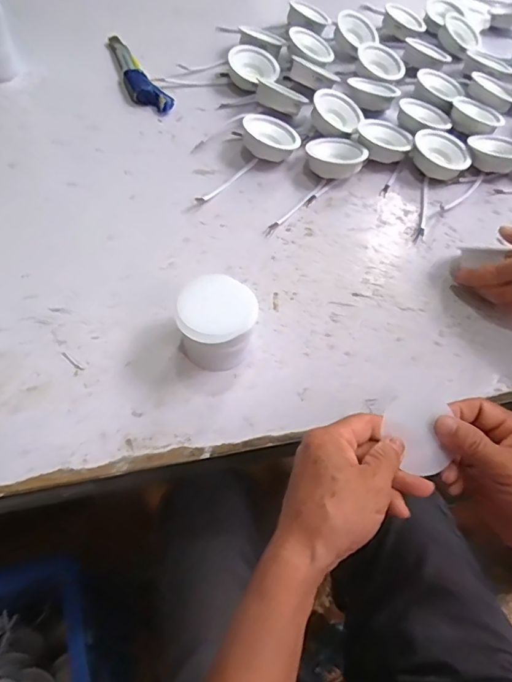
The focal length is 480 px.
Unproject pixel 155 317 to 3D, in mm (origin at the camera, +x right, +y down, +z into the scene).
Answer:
(-95, -22, 455)

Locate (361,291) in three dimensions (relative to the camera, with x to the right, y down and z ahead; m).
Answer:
(0.109, -0.051, 0.493)

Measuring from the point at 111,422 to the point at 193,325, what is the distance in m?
0.108

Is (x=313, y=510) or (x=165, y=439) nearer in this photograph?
(x=313, y=510)

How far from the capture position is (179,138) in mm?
612

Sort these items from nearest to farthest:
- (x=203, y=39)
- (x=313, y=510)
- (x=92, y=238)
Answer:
(x=313, y=510) → (x=92, y=238) → (x=203, y=39)

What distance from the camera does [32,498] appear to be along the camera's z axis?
0.374 m

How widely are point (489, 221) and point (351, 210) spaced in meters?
0.163

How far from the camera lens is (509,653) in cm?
42.5

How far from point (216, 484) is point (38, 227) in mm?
336

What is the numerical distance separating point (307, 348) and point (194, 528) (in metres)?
0.225

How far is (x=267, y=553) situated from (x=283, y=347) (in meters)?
0.205

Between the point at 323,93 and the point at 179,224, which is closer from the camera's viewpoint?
the point at 179,224

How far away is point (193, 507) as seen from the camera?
0.509 meters

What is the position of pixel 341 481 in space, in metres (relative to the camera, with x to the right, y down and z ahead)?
(0.051, 0.084, 0.288)

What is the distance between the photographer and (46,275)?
1.555ft

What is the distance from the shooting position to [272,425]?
40.7cm

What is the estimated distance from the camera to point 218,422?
404mm

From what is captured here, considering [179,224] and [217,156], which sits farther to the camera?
[217,156]

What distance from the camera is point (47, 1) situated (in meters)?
0.790

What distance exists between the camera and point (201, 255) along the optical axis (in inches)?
19.81

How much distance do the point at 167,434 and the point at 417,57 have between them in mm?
651

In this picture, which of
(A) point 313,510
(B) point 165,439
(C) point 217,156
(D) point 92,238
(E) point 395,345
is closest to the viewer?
(A) point 313,510
